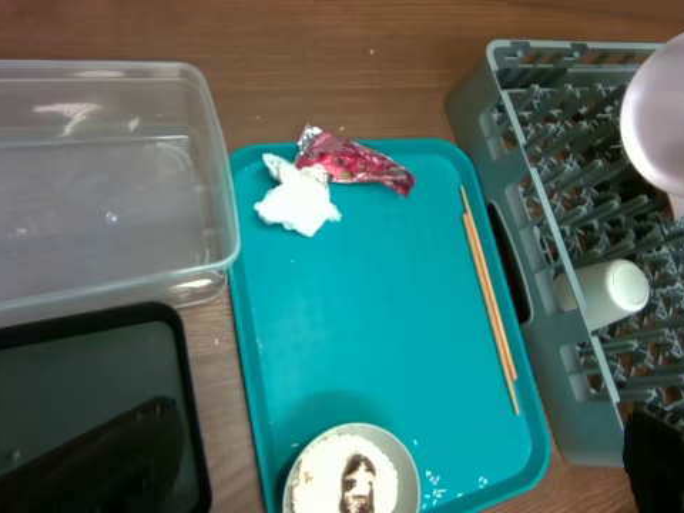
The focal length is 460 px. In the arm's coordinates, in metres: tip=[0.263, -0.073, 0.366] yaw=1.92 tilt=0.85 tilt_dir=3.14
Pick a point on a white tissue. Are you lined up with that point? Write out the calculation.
White tissue: pixel (295, 205)
Spot straight below the gripper: (255, 415)
Offset right in the image ≈ 0.016 m
Offset up in the image ≈ 0.202 m
Image right, in the arm's axes = (cos(yaw), sin(yaw)) = (cos(1.92), sin(1.92)) = (-0.342, 0.940)
Image up, in the arm's axes = (-sin(yaw), cos(yaw)) = (-0.940, -0.342)
Move = offset right × image right + offset up × image up = 0.016 × (-0.342, 0.940) + 0.202 × (-0.940, -0.342) = (-0.195, -0.054) m
Goal = tip + move = (0.263, -0.073) + (-0.195, -0.054) = (0.068, -0.127) m
Length of the move = √((-0.195)² + (-0.054)²) = 0.202 m
Lined up (within 0.02 m)? 0.202 ≥ 0.02, so no
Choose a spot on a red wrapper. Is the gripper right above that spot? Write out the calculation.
Red wrapper: pixel (355, 164)
Spot straight below the gripper: (255, 415)
Offset right in the image ≈ 0.076 m
Offset up in the image ≈ 0.264 m
Image right, in the arm's axes = (cos(yaw), sin(yaw)) = (cos(1.92), sin(1.92)) = (-0.342, 0.940)
Image up, in the arm's axes = (-sin(yaw), cos(yaw)) = (-0.940, -0.342)
Move = offset right × image right + offset up × image up = 0.076 × (-0.342, 0.940) + 0.264 × (-0.940, -0.342) = (-0.274, -0.019) m
Goal = tip + move = (0.263, -0.073) + (-0.274, -0.019) = (-0.011, -0.092) m
Length of the move = √((-0.274)² + (-0.019)²) = 0.275 m
Lined up (within 0.02 m)? 0.275 ≥ 0.02, so no
